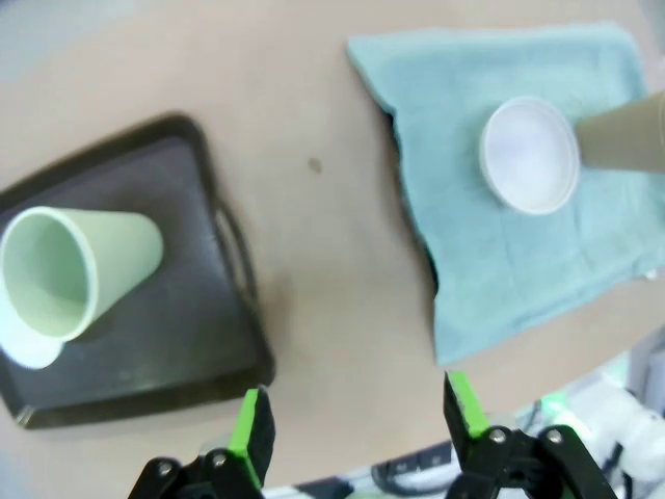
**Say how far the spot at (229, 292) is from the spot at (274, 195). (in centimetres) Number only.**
10.4

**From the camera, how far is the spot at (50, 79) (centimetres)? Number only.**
28.4

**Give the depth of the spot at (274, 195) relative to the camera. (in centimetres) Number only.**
35.7

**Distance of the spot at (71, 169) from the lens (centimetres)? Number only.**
30.3

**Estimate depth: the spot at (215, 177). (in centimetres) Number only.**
34.1

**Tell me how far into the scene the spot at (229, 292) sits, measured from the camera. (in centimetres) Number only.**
36.1

